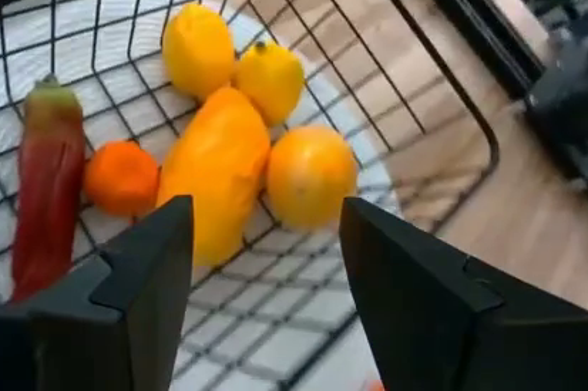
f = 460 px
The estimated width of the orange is 5.6 centimetres.
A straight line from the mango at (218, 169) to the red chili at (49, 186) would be 9.0 centimetres long.
